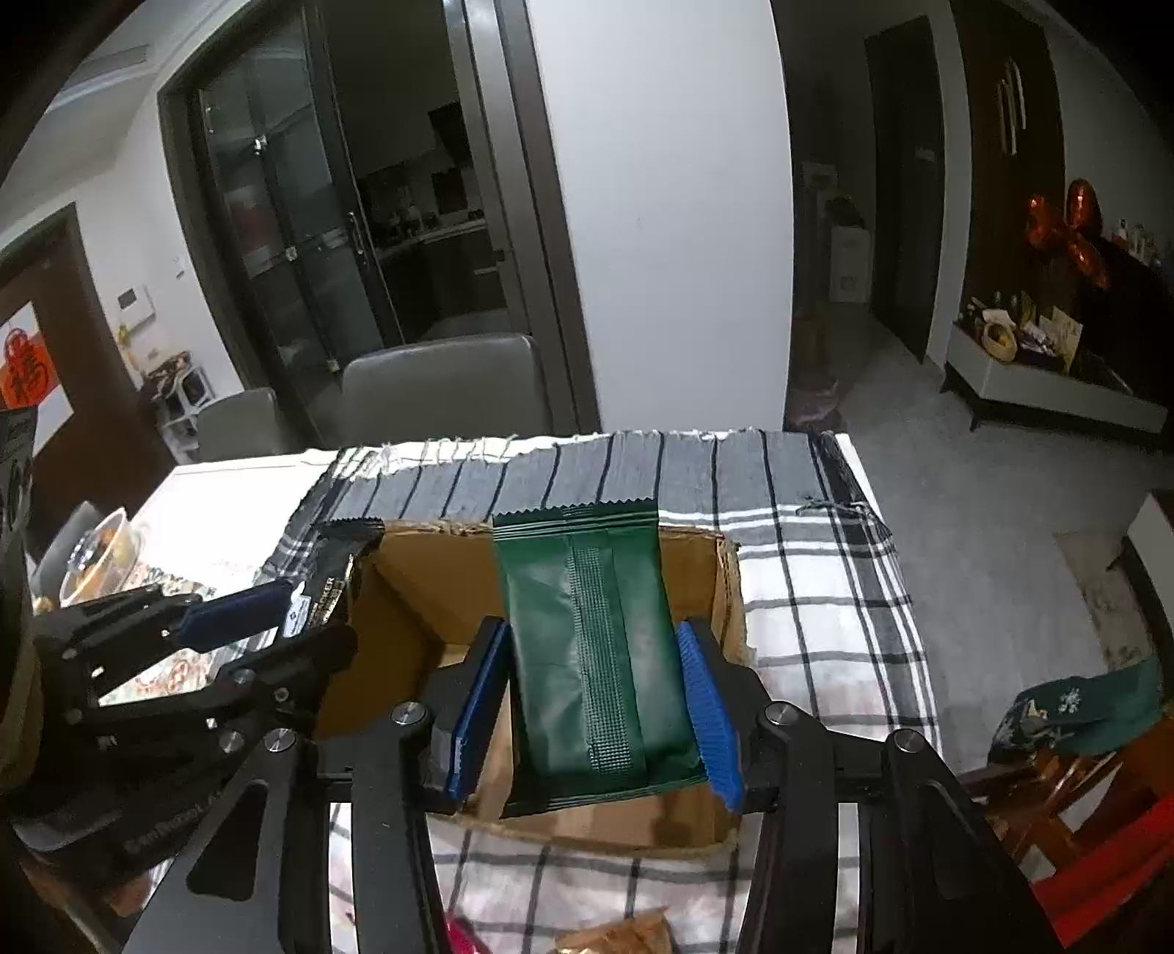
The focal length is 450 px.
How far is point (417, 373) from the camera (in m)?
0.62
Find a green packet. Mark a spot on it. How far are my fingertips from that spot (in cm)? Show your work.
Where the fingertips would meet: at (597, 630), depth ≈ 12.9 cm
Green packet: at (596, 693), depth ≈ 10.4 cm
Forward = object depth - fingertip depth = 10.4 - 12.9 = -2.5 cm
Right of the fingertips ≈ 0.0 cm
Down from the fingertips ≈ 0.9 cm
Straight-line distance = √(forward² + right² + down²) = √((-2.5)² + 0.0² + 0.9²) = 2.7 cm
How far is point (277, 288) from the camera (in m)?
1.31
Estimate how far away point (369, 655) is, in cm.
27.0
